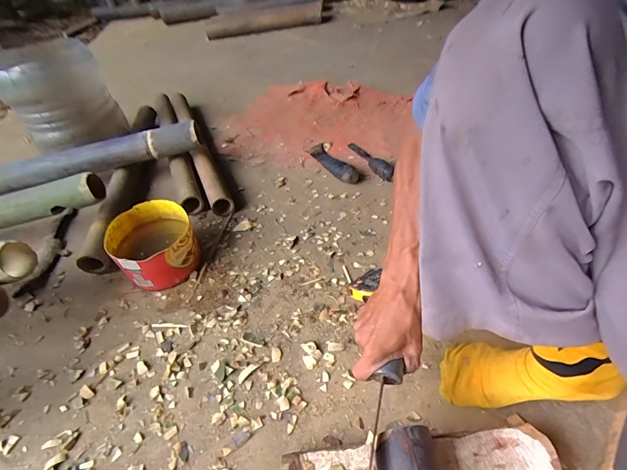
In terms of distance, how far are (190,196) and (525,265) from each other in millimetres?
666

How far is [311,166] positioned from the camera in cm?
86.0

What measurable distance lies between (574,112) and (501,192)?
61 millimetres

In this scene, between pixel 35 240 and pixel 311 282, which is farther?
pixel 35 240

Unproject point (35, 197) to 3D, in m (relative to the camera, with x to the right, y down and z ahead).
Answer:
(-0.530, -0.072, 0.651)

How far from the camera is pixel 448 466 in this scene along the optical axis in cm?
38.3

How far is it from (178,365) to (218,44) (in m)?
1.355

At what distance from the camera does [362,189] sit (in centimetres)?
79.3

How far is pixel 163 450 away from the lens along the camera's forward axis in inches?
18.07

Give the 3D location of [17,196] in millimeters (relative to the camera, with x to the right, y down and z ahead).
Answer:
(-561, -74, 646)

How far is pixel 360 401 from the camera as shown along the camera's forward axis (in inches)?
19.20

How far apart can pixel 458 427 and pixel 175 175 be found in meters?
0.750

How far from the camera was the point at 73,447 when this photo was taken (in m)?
0.467

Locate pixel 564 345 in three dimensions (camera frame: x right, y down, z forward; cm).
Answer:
(25.1, 11.0, 34.1)

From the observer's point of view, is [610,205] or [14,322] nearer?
[610,205]

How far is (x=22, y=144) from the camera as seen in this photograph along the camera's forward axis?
1.155 m

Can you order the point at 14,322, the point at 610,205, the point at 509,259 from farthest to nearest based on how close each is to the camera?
the point at 14,322 → the point at 509,259 → the point at 610,205

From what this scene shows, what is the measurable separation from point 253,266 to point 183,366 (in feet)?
0.705

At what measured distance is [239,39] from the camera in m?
1.491

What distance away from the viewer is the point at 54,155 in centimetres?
80.5

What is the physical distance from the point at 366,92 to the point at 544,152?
0.929m

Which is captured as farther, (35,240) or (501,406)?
(35,240)

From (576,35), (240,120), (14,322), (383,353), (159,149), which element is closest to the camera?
(576,35)
